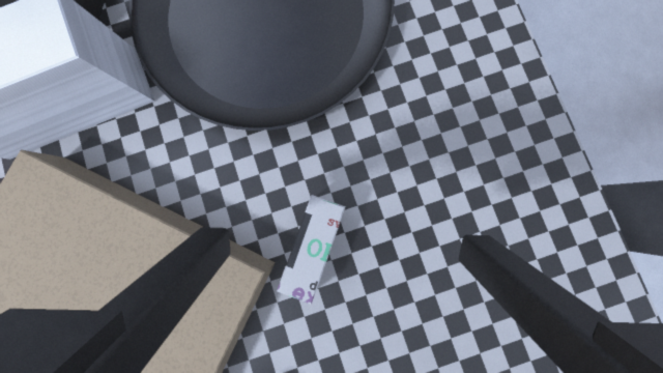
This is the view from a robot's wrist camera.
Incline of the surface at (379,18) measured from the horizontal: 29 deg
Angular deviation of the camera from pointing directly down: 5 deg
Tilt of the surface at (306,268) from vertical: 90 deg
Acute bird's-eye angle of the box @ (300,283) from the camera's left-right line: 71 deg
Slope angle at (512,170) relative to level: 0 deg
